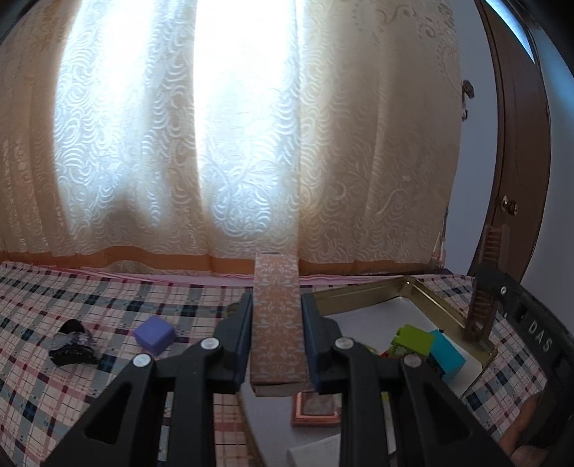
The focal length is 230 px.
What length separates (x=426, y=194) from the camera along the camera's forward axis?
363 millimetres

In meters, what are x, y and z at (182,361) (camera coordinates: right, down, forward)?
(-0.036, 0.044, 0.064)

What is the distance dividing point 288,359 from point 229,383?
0.033 m

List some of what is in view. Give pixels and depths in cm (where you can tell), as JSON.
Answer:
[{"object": "green block", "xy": [413, 338], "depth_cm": 18.3}, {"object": "copper-framed case", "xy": [317, 407], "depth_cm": 14.9}, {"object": "cyan block", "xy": [447, 355], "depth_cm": 17.7}, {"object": "plaid cloth", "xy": [42, 309]}, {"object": "gold metal tray", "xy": [361, 291], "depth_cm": 29.6}, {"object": "purple cube", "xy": [154, 335], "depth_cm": 20.1}]

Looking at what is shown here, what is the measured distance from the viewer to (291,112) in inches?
10.67

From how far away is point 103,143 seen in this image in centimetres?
25.9

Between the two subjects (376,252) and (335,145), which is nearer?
(335,145)

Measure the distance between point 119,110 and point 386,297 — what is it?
0.520 m

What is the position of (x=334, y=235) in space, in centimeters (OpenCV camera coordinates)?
(7.8, 0.3, 36.9)

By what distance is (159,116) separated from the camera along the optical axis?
0.776 feet

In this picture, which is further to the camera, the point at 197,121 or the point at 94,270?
the point at 94,270

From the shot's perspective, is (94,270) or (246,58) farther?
(94,270)

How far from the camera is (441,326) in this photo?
257 millimetres

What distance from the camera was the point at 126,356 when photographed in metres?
0.180

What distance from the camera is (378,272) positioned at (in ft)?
1.395

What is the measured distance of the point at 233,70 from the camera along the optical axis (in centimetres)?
23.7

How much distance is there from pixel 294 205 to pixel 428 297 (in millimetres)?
250

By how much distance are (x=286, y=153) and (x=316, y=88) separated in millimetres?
124
